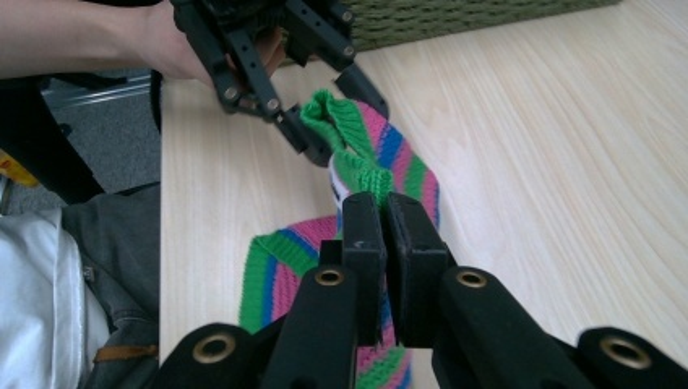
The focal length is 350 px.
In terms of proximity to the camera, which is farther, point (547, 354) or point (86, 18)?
point (86, 18)

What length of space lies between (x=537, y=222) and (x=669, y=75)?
0.683ft

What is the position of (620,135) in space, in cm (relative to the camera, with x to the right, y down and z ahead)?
(23.4, -5.0, 29.6)

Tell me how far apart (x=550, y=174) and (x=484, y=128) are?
0.07 m

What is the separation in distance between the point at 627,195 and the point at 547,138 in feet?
0.24

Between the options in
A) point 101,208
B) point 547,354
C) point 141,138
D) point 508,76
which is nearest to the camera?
point 547,354

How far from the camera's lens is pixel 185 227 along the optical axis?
0.914 feet

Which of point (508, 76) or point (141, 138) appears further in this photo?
point (141, 138)

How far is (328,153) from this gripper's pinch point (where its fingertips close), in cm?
9.2

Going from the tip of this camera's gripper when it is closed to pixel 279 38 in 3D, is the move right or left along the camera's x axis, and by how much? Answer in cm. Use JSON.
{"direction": "left", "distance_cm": 5.4}

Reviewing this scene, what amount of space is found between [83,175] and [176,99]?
262 mm

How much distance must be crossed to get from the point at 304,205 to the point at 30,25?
0.804 feet

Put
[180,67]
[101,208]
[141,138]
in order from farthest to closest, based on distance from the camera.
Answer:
[141,138]
[101,208]
[180,67]

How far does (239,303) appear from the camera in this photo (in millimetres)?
249

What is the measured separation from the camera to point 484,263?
253 millimetres

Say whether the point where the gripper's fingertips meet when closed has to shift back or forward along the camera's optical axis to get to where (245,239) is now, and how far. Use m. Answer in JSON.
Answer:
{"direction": "forward", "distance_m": 0.159}

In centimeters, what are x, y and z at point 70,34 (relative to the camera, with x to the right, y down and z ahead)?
(-20.7, -12.1, 26.5)

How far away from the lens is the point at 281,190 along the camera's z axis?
0.950 ft

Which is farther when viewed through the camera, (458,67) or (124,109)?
(124,109)

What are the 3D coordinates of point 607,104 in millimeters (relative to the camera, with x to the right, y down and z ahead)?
(235, -80, 311)

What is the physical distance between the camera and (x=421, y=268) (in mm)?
74

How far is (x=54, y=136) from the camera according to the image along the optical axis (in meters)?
0.44

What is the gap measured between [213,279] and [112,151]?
3.276 feet

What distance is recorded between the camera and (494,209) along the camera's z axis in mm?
272

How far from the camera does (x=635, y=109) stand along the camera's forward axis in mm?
307

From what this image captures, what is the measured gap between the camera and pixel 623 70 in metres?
0.33

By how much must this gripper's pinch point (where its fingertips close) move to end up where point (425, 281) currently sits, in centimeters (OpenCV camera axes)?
(0.9, 1.2, -3.8)
